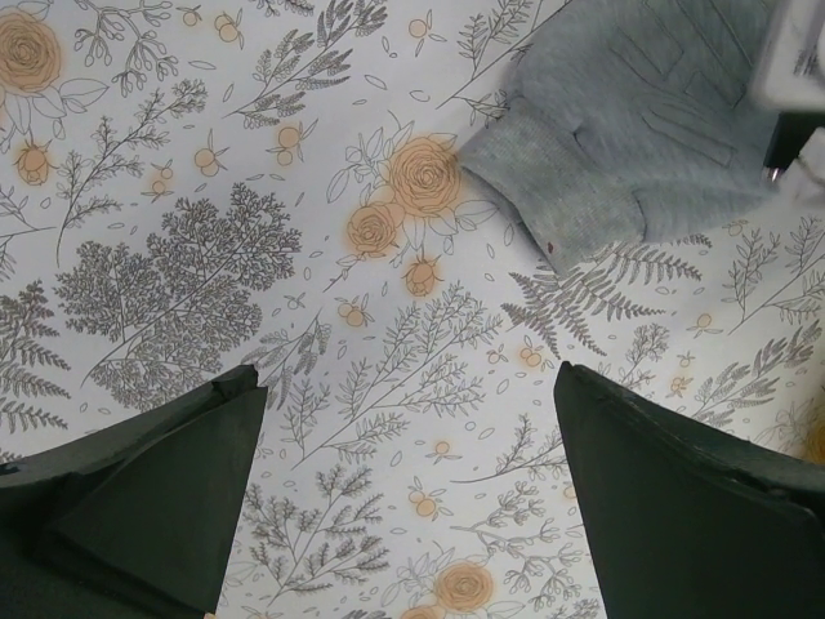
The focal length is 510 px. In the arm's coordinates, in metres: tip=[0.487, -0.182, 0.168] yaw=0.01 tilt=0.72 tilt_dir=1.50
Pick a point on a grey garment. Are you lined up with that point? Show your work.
Grey garment: pixel (632, 138)
Where the gripper would land if lowered vertically: (397, 304)
Gap right in the image ≈ 0.121 m
Gap up in the image ≈ 0.089 m
Image right, in the arm's axes = (cos(yaw), sin(yaw)) = (cos(0.01), sin(0.01)) = (1.000, 0.010)
Image up, in the arm's axes = (-sin(yaw), cos(yaw)) = (-0.010, 1.000)
Move = gap right * image right + gap up * image up = 0.121 * (1.000, 0.010) + 0.089 * (-0.010, 1.000) = (0.120, 0.090) m
Goal = tip + move = (0.487, -0.182) + (0.120, 0.090) = (0.607, -0.092) m
Length of the move = sqrt(0.120^2 + 0.090^2) = 0.150 m
Lined up (within 0.02 m)? 0.150 >= 0.02, so no
